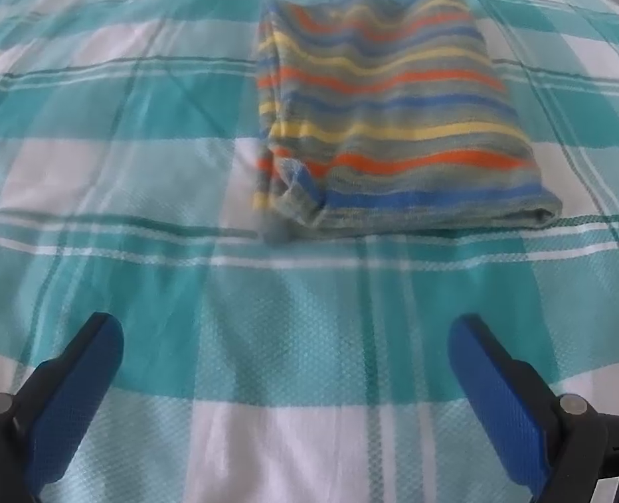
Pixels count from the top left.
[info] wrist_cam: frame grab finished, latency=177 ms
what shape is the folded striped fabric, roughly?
roughly rectangular

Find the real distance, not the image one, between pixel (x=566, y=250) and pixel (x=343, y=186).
14.1 cm

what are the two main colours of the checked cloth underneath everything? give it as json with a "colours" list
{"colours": ["teal", "white"]}

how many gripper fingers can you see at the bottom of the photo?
two fingers

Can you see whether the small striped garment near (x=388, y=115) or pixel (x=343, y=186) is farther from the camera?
the small striped garment near (x=388, y=115)

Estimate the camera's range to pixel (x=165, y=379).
17.3 cm

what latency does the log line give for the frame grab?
the log gives a latency of 177 ms.

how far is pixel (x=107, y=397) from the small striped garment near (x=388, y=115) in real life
22.0 cm

